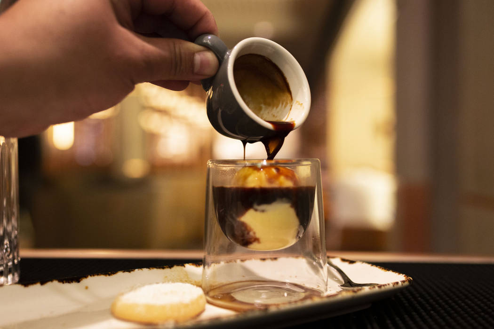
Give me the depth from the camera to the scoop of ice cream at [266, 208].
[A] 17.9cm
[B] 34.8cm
B
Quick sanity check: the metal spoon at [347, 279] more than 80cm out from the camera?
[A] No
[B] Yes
A
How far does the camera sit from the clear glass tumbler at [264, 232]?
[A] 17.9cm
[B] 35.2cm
B
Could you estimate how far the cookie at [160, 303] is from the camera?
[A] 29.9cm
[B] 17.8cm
A
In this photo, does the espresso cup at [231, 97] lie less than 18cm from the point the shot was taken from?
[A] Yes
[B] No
B
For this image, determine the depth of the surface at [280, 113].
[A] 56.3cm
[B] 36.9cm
B
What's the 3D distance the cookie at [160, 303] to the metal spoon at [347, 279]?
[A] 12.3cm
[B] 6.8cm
A
